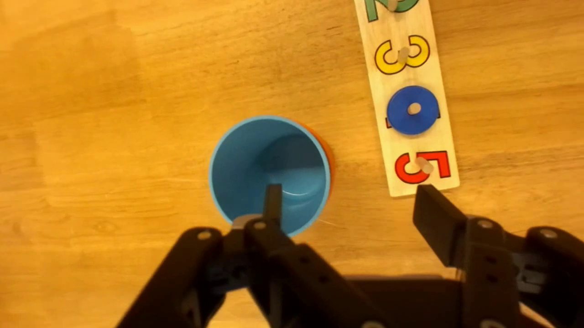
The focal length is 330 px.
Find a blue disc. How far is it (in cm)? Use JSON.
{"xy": [410, 124], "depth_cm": 26.1}
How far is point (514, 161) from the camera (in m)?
0.264
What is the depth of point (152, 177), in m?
0.349
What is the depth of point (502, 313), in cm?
7.2
